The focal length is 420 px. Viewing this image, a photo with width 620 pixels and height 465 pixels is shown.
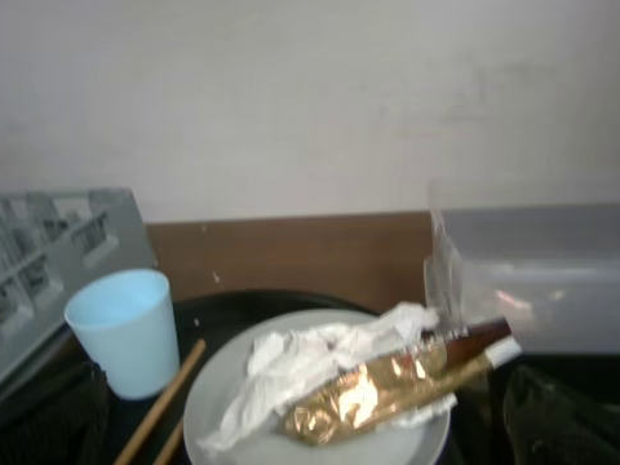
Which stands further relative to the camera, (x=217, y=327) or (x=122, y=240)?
(x=122, y=240)

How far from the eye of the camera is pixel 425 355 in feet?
0.90

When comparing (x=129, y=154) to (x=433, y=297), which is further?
(x=129, y=154)

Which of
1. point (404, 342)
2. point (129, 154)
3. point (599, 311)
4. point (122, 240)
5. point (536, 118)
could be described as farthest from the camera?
point (129, 154)

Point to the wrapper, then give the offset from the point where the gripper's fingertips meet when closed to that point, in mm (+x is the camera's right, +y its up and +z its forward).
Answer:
[392,380], offset (55, -62, 180)

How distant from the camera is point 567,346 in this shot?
0.29m

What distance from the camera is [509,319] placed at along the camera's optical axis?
283mm

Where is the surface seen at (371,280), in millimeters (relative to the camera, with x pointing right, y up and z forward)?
(67, -53, 460)

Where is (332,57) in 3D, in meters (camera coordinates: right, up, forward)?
(0.029, 0.224, 0.536)

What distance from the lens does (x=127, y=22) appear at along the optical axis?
0.54m

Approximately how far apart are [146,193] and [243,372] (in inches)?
16.10

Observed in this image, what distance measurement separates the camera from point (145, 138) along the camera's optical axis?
61.4 centimetres

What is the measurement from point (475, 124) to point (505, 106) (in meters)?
0.04

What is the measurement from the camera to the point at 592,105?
530 mm

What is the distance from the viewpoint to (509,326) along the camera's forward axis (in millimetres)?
286

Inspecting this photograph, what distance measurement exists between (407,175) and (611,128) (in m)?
0.26

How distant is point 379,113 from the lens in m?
0.56

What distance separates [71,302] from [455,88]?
491 mm
